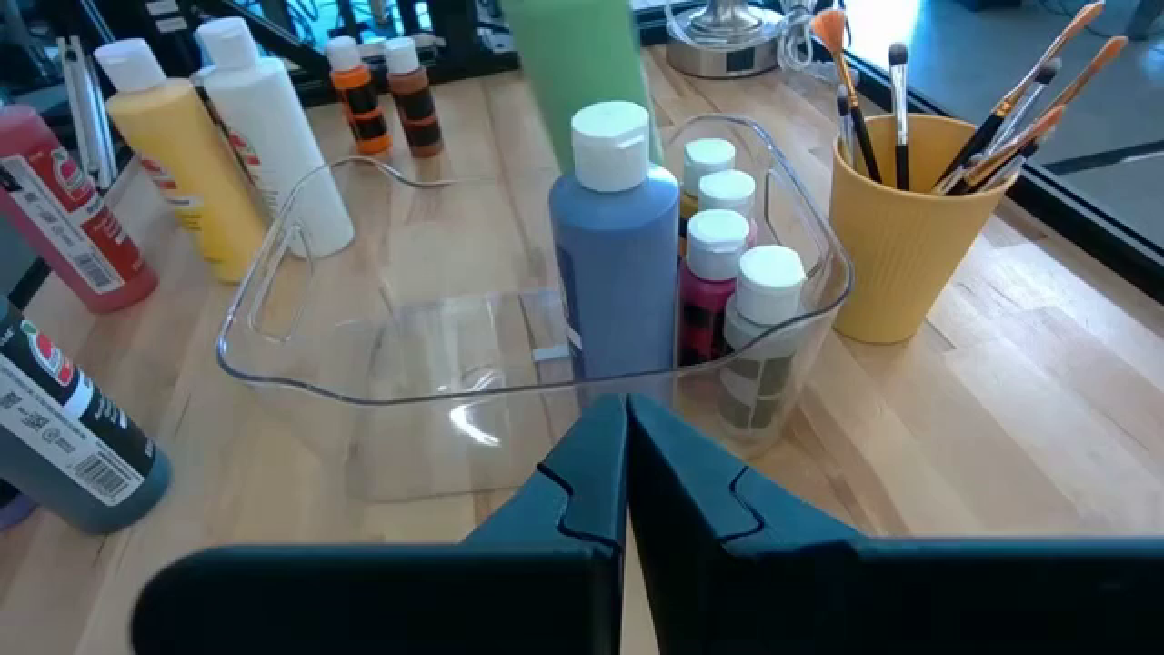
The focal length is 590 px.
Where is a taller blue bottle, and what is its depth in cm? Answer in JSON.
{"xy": [612, 199], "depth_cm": 21.2}
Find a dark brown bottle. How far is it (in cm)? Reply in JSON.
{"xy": [410, 90], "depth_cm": 51.5}
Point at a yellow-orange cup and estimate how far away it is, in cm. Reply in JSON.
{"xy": [906, 230], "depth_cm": 27.3}
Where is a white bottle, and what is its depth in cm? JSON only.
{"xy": [248, 80], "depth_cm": 35.7}
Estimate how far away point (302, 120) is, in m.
0.399
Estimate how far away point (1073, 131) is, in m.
1.929
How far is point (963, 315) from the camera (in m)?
0.347
